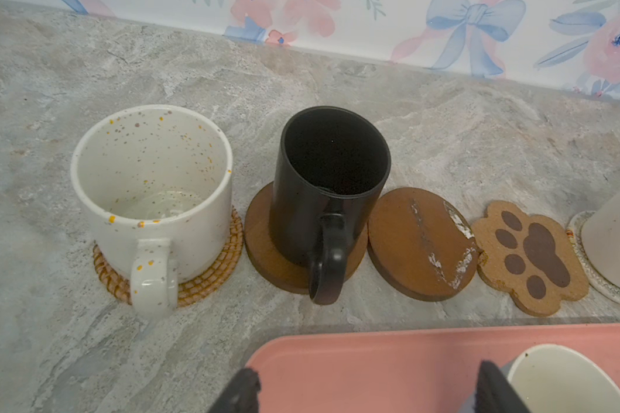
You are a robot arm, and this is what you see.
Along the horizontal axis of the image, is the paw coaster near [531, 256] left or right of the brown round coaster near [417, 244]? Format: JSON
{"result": "right"}

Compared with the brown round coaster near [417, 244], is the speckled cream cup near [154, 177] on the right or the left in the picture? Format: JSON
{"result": "left"}

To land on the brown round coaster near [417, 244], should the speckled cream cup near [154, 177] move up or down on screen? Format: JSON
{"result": "down"}

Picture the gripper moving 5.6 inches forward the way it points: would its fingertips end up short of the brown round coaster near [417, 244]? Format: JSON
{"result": true}

